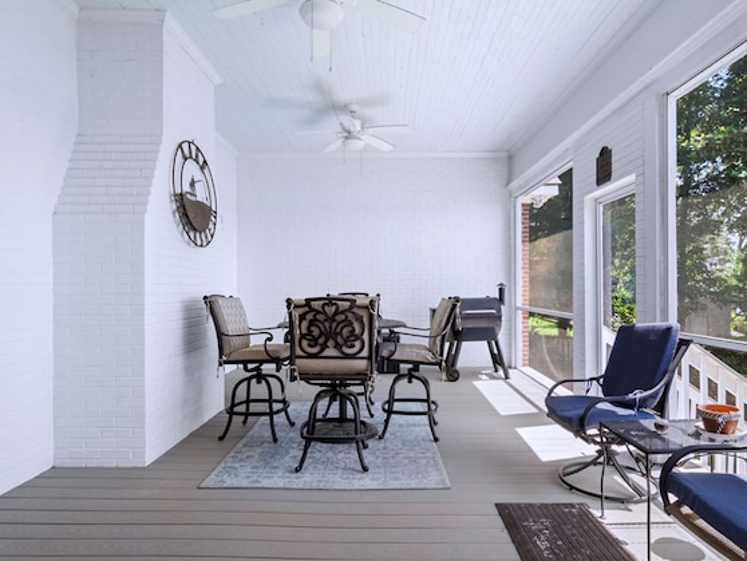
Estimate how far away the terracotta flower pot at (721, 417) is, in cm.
197.0
